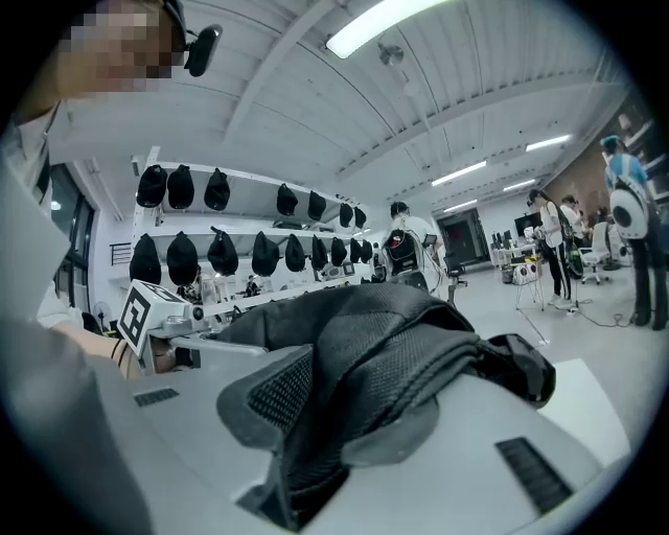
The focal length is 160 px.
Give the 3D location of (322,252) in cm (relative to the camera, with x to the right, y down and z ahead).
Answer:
(-7.8, -13.0, 122.1)

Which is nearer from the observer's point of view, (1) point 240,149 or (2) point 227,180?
(2) point 227,180

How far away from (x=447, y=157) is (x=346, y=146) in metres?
2.20

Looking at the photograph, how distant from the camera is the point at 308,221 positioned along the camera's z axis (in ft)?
5.33

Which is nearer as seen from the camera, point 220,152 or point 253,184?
point 253,184

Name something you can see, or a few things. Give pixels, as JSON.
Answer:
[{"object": "mesh padding", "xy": [387, 333]}]

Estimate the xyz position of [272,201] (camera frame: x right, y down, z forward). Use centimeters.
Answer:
(-54.6, -61.7, 131.9)

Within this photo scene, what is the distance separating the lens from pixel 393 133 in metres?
1.82

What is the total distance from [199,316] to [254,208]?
1450mm

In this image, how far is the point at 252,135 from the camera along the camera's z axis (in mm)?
1447

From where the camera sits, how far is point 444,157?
2379 mm

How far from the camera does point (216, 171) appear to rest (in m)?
0.74

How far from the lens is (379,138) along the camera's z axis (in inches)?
75.27

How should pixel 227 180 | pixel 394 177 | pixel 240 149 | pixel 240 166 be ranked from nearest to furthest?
pixel 227 180 → pixel 240 149 → pixel 240 166 → pixel 394 177

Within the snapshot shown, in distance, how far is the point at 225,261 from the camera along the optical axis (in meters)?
0.70

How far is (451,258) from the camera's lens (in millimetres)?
4369

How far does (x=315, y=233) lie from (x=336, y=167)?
1.93 m

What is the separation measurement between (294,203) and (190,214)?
3.069 ft
